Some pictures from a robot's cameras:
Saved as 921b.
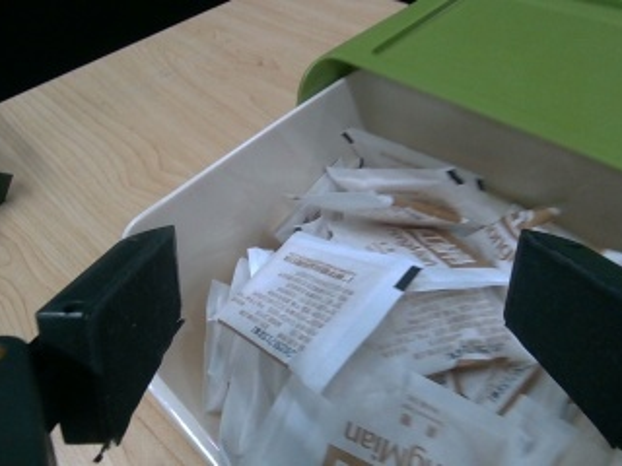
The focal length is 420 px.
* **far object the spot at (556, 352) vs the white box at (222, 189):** The white box at (222, 189)
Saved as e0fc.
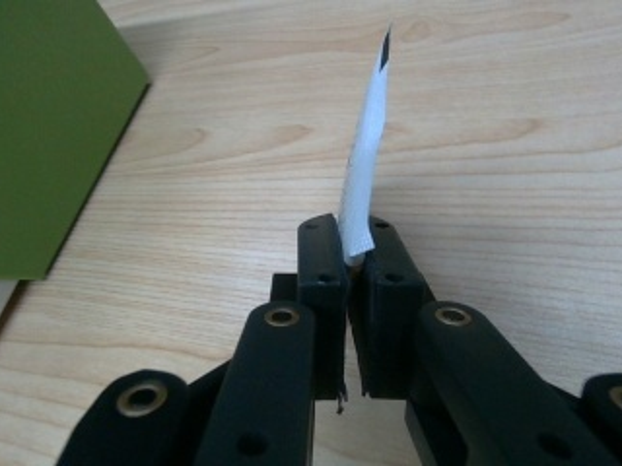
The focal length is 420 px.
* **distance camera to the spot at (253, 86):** 7.9 in
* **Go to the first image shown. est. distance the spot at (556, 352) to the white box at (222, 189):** 4.6 in
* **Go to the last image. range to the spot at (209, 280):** 5.8 in
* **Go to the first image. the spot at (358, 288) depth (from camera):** 5.4 in
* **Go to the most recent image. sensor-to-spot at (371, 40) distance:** 7.6 in
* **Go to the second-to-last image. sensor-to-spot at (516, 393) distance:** 5.2 in
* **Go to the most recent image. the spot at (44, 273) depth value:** 6.6 in
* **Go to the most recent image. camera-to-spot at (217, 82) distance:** 8.3 in
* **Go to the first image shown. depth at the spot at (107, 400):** 2.5 in
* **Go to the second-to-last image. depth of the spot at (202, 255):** 6.5 in
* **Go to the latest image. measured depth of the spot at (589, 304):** 4.4 in
